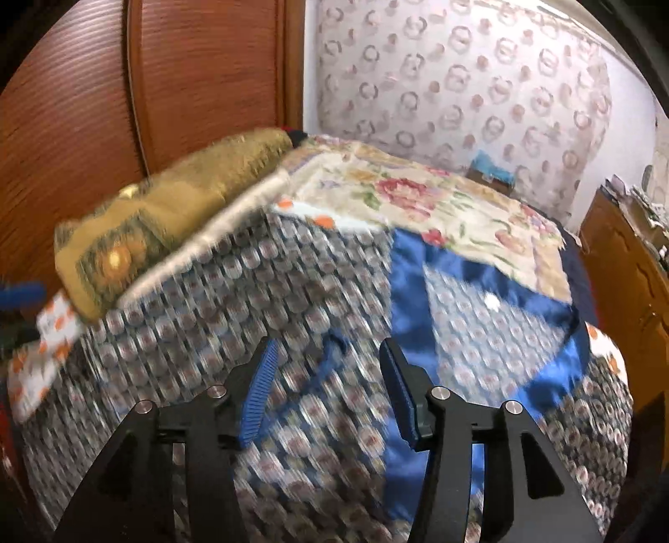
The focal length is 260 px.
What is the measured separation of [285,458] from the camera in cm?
11.9

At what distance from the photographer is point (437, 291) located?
0.707 ft

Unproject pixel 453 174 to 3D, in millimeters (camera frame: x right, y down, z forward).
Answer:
(627, -511, 1104)

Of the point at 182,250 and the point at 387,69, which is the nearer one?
the point at 182,250

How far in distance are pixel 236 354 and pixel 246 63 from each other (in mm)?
1102

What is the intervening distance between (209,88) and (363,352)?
3.246 feet

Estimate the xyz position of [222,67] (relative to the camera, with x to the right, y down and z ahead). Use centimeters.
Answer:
(-39.2, -77.6, 65.4)

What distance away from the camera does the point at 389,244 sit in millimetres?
236

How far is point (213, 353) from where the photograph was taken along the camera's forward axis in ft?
0.55

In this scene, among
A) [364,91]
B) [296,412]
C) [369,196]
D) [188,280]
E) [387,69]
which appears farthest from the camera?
[364,91]

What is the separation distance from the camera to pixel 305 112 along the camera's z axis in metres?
1.93

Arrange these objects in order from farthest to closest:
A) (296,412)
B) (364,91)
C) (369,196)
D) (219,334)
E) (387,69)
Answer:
(364,91) → (387,69) → (369,196) → (219,334) → (296,412)

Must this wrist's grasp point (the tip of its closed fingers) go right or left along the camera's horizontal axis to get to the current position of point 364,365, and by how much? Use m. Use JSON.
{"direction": "right", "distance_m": 0.024}

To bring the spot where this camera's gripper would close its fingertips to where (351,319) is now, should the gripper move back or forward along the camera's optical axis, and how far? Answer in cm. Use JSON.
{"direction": "forward", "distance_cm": 6.3}

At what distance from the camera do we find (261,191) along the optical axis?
0.28 m

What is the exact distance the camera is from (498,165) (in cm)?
143.0

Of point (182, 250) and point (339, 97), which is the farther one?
point (339, 97)

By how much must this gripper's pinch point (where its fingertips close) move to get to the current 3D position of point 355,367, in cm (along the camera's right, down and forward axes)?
(1.7, 2.5, 3.7)

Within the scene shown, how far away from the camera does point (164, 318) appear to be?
17.6 cm

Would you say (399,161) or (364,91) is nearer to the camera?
(399,161)

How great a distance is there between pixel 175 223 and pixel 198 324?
0.326 ft

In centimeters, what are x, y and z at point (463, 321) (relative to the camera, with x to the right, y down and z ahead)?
(11.4, 3.8, 19.3)

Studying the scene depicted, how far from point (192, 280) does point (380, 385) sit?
17.7 centimetres

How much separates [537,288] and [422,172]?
757 millimetres

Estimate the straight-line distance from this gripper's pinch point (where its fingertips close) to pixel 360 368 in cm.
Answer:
4.9

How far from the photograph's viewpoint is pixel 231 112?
81.2cm

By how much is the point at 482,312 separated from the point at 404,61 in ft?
6.37
